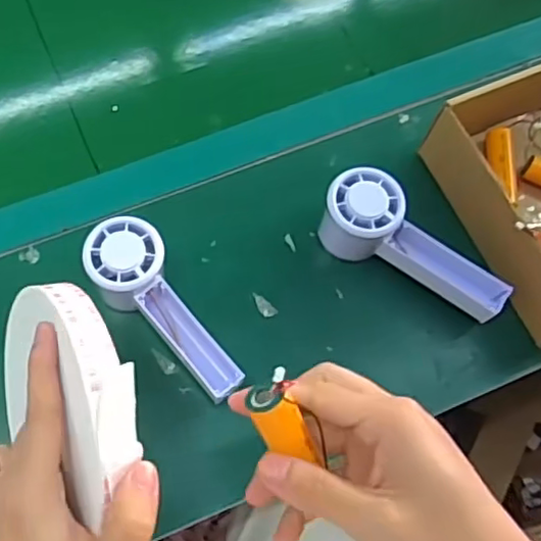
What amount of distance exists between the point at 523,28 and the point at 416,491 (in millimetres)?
536

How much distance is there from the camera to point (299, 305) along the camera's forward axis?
1.679ft

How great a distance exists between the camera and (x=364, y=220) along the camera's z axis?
0.48 metres

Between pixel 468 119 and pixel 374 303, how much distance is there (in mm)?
165

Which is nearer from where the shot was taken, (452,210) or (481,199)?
(481,199)

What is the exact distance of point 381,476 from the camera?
0.946ft

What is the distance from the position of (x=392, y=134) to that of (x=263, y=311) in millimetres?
205

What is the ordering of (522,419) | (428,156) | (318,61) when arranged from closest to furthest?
(428,156)
(318,61)
(522,419)

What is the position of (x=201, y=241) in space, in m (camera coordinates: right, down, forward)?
(-0.057, -0.024, 0.520)

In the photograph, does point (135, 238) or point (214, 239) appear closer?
point (135, 238)

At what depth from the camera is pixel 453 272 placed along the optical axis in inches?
19.65

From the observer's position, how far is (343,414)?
29.5 centimetres

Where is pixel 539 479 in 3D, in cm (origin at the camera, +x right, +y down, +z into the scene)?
(49.2, 38.6, 124.1)

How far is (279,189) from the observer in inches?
21.03

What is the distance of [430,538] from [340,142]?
36.4 centimetres

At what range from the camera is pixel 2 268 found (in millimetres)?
496

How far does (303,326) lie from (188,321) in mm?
98

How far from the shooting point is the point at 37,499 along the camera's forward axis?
273 mm

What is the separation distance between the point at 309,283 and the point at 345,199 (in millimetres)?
76

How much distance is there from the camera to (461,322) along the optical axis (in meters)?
0.52

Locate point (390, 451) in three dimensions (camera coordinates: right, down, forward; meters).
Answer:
(0.051, 0.078, 0.283)

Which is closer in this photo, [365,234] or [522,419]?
[365,234]

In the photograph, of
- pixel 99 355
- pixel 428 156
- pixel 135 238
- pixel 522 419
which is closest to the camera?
pixel 99 355
